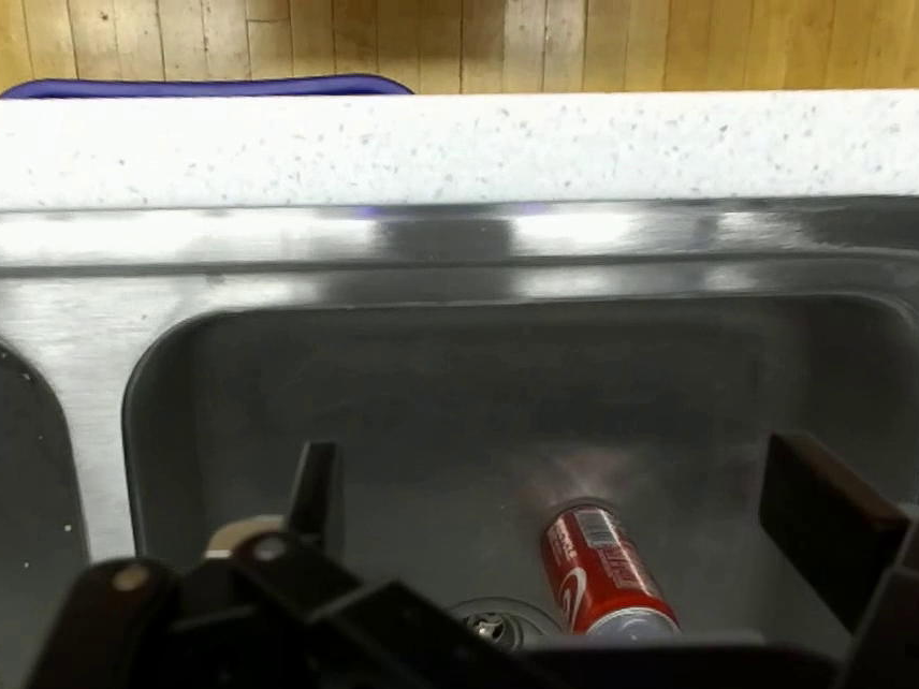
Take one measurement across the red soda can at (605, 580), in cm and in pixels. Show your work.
True size ≈ 5.2 cm
Endpoints: (559, 607), (640, 560)
Size in pixels = sqrt((640 - 559)^2 + (607 - 560)^2) = 94 px
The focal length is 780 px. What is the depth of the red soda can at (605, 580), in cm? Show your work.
Depth = focal length * true size / size in pixels = 780 * 5.2 / 94 = 43.1 cm
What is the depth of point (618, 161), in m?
0.30
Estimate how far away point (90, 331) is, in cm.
31.1
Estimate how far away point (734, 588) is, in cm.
50.7
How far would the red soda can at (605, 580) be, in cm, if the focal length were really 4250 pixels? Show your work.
Depth = focal length * true size / size in pixels = 4250 * 5.2 / 94 = 235.1 cm
